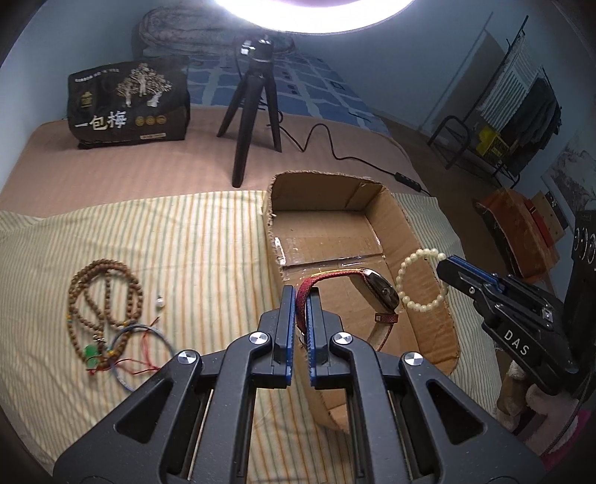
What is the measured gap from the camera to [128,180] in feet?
0.841

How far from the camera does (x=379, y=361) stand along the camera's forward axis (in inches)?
2.53

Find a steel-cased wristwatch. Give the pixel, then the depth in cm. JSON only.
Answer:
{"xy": [376, 289], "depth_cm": 11.1}

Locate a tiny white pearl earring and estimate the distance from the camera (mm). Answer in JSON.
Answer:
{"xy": [159, 299], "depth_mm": 188}

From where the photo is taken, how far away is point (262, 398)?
0.170m

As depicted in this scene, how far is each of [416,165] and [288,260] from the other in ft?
4.564

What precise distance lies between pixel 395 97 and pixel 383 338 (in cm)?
194.4

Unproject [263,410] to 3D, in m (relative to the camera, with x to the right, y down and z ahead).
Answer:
(-0.033, 0.160, 0.163)

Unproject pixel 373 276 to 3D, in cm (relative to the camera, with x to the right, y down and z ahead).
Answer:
(3.8, 2.1, 11.2)

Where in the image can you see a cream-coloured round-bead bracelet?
[419, 281]

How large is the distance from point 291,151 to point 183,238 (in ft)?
0.816

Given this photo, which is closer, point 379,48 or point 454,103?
point 379,48

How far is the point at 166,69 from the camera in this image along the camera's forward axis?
22.8 cm

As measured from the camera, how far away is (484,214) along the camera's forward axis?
48.38 inches

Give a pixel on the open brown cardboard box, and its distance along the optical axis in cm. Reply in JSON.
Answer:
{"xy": [428, 335], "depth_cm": 22.7}

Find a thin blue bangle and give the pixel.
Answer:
[143, 354]

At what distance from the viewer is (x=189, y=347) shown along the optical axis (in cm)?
17.6

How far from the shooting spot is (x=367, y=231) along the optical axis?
31.7cm

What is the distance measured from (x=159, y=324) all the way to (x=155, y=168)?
22.5 cm

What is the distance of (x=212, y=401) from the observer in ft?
0.155

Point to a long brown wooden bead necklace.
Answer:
[104,298]

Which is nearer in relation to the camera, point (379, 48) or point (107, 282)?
point (107, 282)
